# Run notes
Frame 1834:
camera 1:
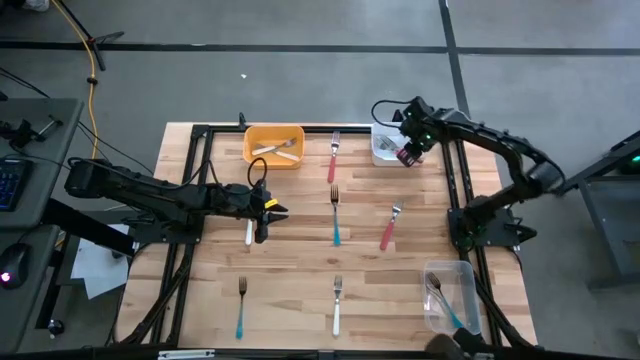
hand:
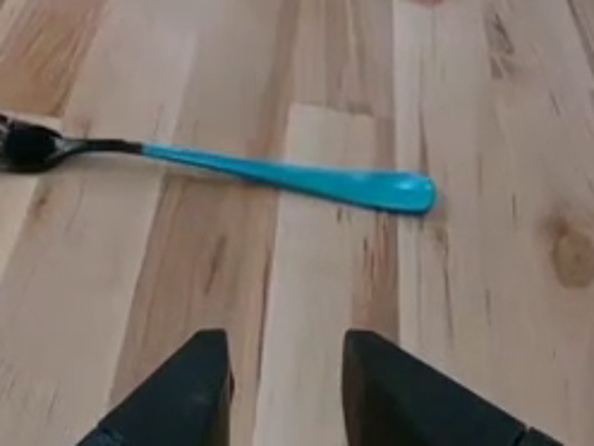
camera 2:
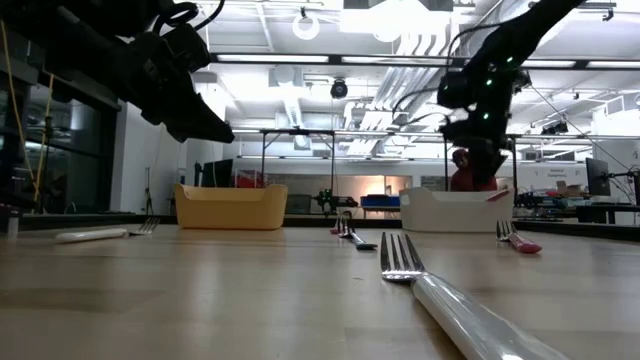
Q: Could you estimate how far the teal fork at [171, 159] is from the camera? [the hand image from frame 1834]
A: 28.1 centimetres.
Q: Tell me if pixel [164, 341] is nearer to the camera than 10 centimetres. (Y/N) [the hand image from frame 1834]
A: N.
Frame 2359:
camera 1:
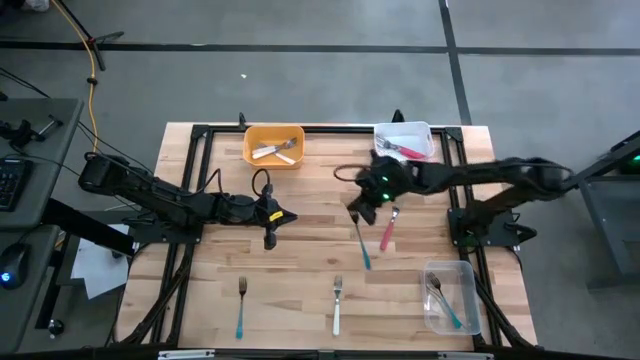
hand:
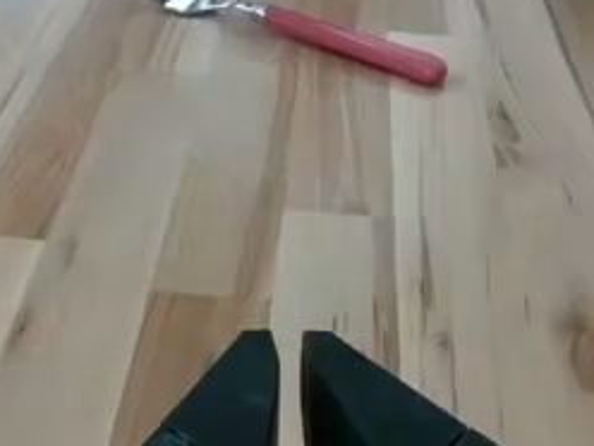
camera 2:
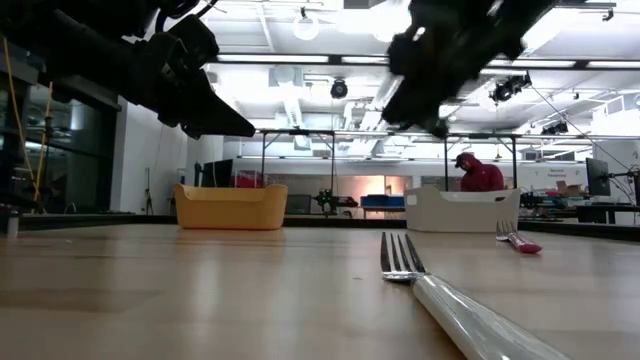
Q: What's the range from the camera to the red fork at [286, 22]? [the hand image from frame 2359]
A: 39.8 centimetres.
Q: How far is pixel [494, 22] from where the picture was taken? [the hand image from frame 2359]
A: 42.8 centimetres.
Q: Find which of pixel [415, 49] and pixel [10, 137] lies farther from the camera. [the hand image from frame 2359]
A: Pixel [415, 49].
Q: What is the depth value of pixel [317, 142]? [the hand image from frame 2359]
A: 34.0 centimetres.
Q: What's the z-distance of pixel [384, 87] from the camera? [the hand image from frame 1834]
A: 33.7 centimetres.
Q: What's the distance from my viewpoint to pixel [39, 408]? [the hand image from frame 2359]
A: 23.3 centimetres.
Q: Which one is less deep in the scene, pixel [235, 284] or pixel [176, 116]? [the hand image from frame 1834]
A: Pixel [235, 284].
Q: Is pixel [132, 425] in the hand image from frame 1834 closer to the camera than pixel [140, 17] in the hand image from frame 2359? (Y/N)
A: Y.
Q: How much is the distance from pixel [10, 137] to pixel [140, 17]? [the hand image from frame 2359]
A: 11.5 centimetres.
